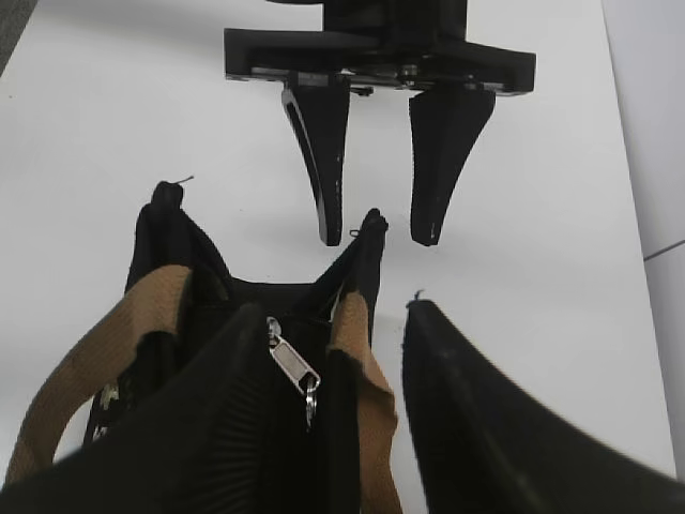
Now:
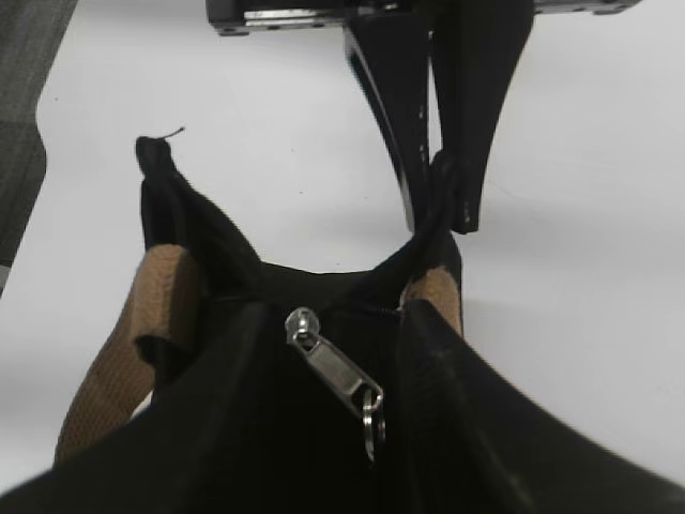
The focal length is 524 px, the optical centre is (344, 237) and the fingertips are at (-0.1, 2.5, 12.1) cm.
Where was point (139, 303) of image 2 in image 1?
[152, 307]
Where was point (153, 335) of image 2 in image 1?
[166, 331]
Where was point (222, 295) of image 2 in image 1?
[204, 304]
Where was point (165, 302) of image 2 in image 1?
[175, 308]
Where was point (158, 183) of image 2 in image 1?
[166, 216]
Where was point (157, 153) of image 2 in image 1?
[173, 195]
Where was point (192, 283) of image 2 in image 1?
[187, 294]
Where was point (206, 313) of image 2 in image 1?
[195, 316]
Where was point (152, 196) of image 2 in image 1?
[150, 222]
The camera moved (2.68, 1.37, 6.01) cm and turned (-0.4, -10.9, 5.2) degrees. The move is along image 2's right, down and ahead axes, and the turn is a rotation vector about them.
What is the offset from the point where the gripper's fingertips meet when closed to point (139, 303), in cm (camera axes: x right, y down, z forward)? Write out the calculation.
Same point in image 1: (152, 307)
Lens distortion: small
Without the rotation = (152, 307) rotated by (0.4, 10.9, -5.2) degrees = (265, 312)
Disparity in x = 265 - 139 = 126 px
Pixels from centre = 265 - 344 = -79 px
Depth = (focal length × move right - pixels from centre × move ahead) / disparity = (524 × 2.68 - (-79) × 6.01) / 126 = (1404.32 - (-474.79)) / 126 = 1879.11 / 126 = 14.9 cm
Right of the camera = (x - centre x) × depth / focal length = (139 - 344) × 14.9 / 524 = -5.8 cm
Down from the camera = (y - centre y) × depth / focal length = (303 - 237) × 14.9 / 524 = 1.9 cm
Offset = (right, down, depth) - fingertips = (-5.8, 1.9, 14.9) - (-0.1, 2.5, 12.1) = (-5.7, -0.6, 2.8) cm
Between the fingers? no
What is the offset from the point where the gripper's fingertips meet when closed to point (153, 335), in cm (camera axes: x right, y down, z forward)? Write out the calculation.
Same point in image 1: (166, 331)
Lens distortion: small
Without the rotation = (166, 331) rotated by (0.4, 10.9, -5.2) degrees = (280, 334)
Disparity in x = 280 - 153 = 127 px
Pixels from centre = 280 - 344 = -64 px
Depth = (focal length × move right - pixels from centre × move ahead) / disparity = (524 × 2.68 - (-64) × 6.01) / 127 = (1404.32 - (-384.64)) / 127 = 1788.96 / 127 = 14.1 cm
Right of the camera = (x - centre x) × depth / focal length = (153 - 344) × 14.1 / 524 = -5.1 cm
Down from the camera = (y - centre y) × depth / focal length = (335 - 237) × 14.1 / 524 = 2.6 cm
Offset = (right, down, depth) - fingertips = (-5.1, 2.6, 14.1) - (-0.1, 2.5, 12.1) = (-5.0, 0.1, 2.0) cm
Between the fingers? no
